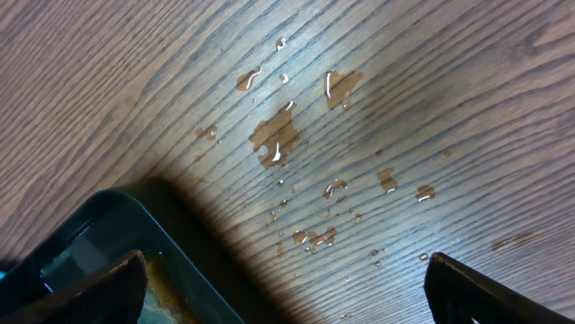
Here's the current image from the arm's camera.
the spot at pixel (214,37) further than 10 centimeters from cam Yes
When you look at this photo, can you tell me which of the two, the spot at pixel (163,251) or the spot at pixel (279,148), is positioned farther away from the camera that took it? The spot at pixel (163,251)
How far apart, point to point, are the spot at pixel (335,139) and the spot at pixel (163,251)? 16.5 centimeters
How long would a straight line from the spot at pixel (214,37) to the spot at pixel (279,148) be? 8.3 centimeters
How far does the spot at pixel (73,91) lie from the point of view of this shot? 21.4 centimeters
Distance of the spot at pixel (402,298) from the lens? 21.6 centimeters
